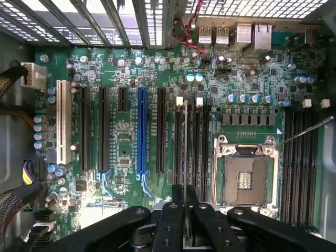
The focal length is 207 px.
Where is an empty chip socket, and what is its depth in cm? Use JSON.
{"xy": [245, 178], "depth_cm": 23.2}
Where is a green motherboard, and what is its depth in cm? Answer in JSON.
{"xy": [125, 141], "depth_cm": 22.7}
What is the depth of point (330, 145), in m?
0.23
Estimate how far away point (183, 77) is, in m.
0.23
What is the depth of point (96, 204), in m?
0.23
